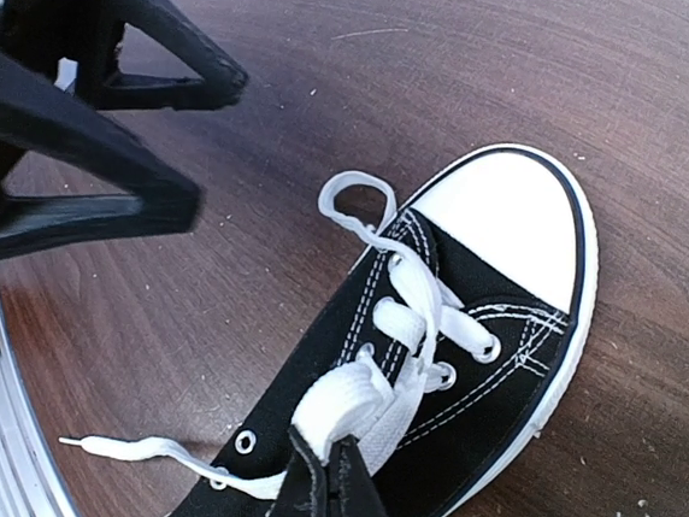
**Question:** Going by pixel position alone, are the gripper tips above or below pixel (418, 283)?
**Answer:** below

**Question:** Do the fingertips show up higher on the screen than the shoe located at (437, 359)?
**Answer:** no

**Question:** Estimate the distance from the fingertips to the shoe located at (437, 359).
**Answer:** about 4.8 centimetres

